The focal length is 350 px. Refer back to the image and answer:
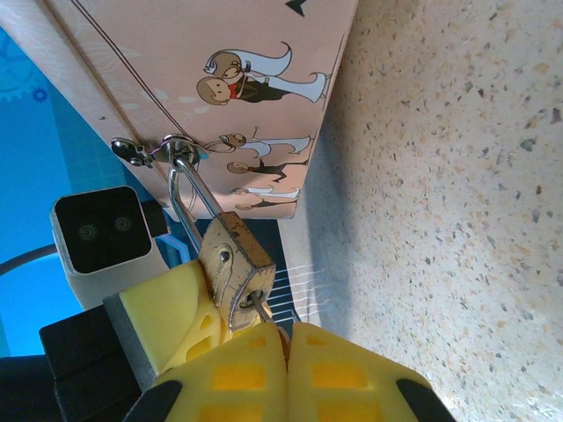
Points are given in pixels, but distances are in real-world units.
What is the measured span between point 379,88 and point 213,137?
7.9 centimetres

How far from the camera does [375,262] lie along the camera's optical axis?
0.21 m

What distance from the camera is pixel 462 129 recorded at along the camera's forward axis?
10.8 cm

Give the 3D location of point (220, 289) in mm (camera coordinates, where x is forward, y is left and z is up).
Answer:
(109, 20, -24)

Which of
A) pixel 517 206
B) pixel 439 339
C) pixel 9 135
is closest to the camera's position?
pixel 517 206

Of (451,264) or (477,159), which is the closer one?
(477,159)

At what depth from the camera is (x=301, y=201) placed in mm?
403

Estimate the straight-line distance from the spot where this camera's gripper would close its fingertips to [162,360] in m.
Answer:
0.05

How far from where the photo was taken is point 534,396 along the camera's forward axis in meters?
0.10

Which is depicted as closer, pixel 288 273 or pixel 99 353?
pixel 99 353

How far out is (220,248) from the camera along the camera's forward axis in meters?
0.11

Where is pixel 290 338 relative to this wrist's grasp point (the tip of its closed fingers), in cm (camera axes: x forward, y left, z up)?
(-1.1, 0.0, 0.5)

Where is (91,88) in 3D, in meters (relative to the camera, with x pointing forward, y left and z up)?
(0.109, 0.061, 0.040)

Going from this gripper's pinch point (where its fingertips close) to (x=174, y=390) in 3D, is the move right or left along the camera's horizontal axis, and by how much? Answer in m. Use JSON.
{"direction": "left", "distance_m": 0.021}

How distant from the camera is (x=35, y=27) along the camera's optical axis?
8.7cm

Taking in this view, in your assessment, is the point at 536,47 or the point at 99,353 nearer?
the point at 536,47

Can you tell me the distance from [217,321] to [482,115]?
10.6 cm

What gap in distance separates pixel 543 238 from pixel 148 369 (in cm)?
12.8

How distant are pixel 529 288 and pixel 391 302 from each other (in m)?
0.10

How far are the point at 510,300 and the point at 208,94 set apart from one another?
11.5 cm

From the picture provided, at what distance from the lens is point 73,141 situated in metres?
0.71

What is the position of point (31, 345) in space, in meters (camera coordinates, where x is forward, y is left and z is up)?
(0.702, 0.518, -0.269)

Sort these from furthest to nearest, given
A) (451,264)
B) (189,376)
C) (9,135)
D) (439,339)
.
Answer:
(9,135) > (439,339) > (451,264) > (189,376)

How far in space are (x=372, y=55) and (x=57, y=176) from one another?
747 millimetres

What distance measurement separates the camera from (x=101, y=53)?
0.10m

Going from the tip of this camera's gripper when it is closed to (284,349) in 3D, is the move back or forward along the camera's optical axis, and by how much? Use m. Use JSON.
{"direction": "back", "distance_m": 0.017}

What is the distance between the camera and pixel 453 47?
0.343ft
